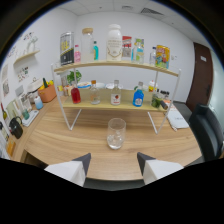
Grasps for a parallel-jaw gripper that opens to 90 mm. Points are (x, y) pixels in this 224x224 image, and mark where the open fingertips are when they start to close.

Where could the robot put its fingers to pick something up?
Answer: [[105, 128], [128, 130]]

